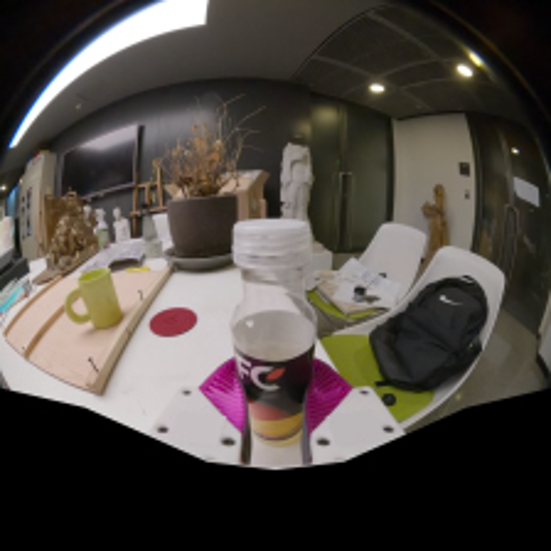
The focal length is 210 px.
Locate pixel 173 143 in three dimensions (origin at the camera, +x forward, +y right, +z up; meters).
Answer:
(2.093, -1.300, 1.639)

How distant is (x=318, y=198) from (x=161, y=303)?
307.4 cm

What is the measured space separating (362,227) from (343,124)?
1.82 m

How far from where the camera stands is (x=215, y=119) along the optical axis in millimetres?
2123

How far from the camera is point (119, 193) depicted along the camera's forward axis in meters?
2.07

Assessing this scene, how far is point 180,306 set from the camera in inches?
15.62

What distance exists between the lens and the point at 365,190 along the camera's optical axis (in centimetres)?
322.4

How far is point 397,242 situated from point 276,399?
1206 mm

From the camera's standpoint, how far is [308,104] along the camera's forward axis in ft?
7.99

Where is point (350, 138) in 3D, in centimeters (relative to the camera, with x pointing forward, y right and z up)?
(283.4, 119.8, 220.2)

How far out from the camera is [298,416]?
120mm

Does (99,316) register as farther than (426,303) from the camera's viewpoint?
No

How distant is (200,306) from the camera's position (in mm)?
400

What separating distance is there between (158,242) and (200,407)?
773 millimetres

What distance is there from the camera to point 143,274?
553 mm

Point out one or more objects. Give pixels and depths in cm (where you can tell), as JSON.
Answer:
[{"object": "white table", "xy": [198, 370], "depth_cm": 24.4}, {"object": "clear plastic bottle", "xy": [274, 333]}, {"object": "green mug", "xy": [97, 298], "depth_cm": 27.2}, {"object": "dark pot", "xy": [202, 227], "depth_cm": 55.6}, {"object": "black bag", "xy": [434, 333], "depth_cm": 49.2}, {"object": "white statue", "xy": [298, 178], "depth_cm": 218.6}]

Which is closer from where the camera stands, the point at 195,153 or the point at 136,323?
the point at 136,323

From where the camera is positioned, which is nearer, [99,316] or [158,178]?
[99,316]
